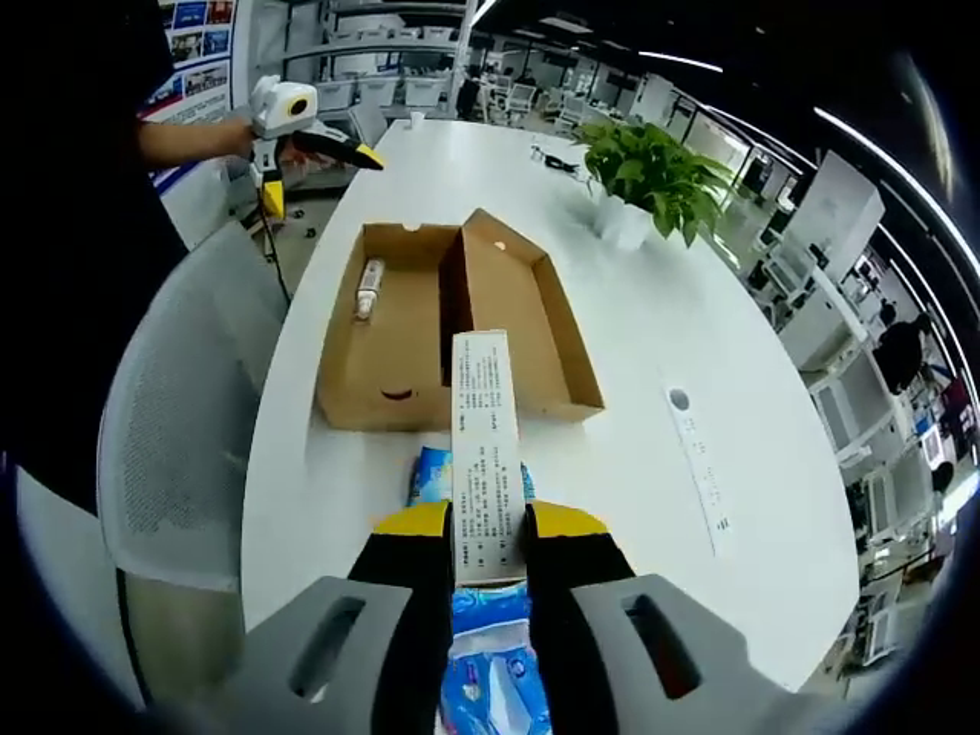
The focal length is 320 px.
Measure the shoe box at (444, 329) to the small tube at (368, 285), straight line. Use cm. Leave out the unit.
13.0
The shoe box at (444, 329) or the narrow white printed carton at (486, 452), which one's closer?
narrow white printed carton
What gripper opening do I need for the narrow white printed carton at (486, 452)? Use cm. Leave out the unit.
2.7
Estimate the distance from the camera to the small tube at (368, 285). Use cm. Leave out the unit.
43.2
